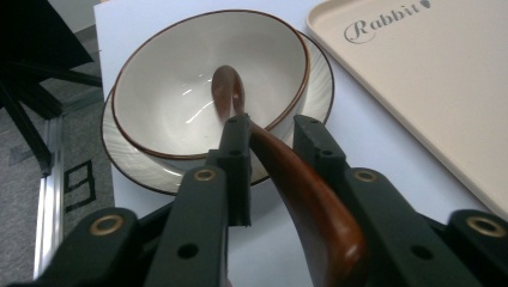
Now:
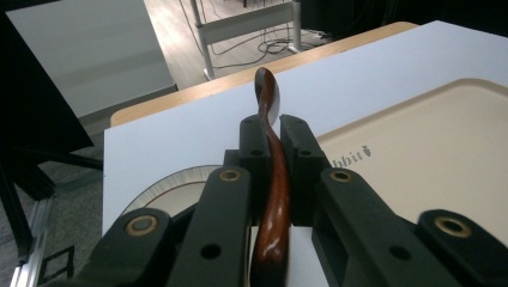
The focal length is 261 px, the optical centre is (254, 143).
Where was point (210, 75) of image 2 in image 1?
out of view
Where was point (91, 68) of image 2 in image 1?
out of view
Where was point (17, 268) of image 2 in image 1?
[42, 179]
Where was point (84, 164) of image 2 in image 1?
[88, 82]
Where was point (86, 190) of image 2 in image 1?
[94, 109]
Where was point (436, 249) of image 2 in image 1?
on the gripper
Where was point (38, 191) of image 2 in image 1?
[47, 111]
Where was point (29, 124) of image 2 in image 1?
[18, 35]
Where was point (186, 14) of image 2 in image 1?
out of view
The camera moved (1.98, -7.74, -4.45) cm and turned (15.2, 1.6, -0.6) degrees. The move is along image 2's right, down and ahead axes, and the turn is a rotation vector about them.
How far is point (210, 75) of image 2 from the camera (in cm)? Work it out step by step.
Same point in image 1: out of view, so can't triangulate
Estimated depth ≈ 201.8 cm
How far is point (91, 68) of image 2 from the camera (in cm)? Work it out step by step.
Same point in image 1: out of view, so can't triangulate
Estimated depth ≈ 156.4 cm
